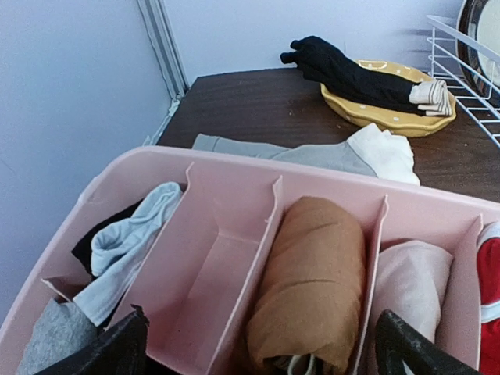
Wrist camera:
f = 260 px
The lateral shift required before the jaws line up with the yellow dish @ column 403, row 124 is 6 in to the right.
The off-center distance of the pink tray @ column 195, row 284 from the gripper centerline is 2 in to the left.
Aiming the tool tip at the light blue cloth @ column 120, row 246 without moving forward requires 3 in to the left and 0 in up.
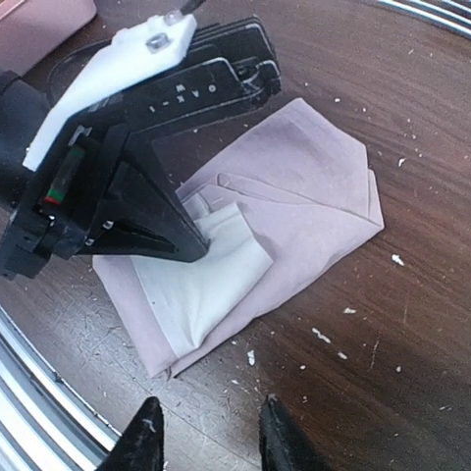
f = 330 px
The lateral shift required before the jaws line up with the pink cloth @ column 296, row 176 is 2 in to the right.
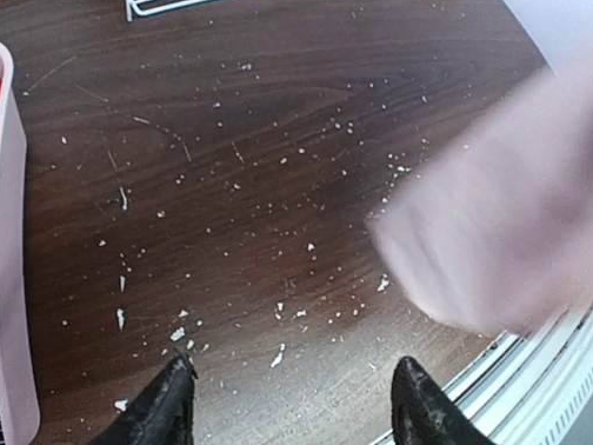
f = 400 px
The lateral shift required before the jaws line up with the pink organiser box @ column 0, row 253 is 5 in to the left.
